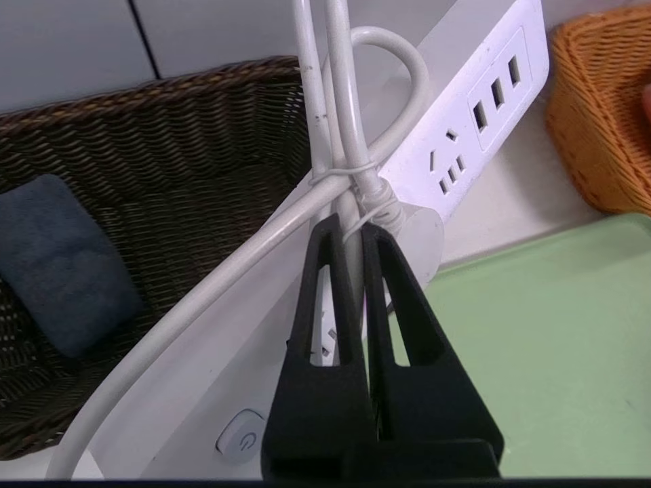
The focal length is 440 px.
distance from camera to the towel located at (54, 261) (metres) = 0.289
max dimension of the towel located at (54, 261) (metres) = 0.114
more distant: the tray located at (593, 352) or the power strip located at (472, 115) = tray
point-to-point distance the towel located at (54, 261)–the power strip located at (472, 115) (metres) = 0.271
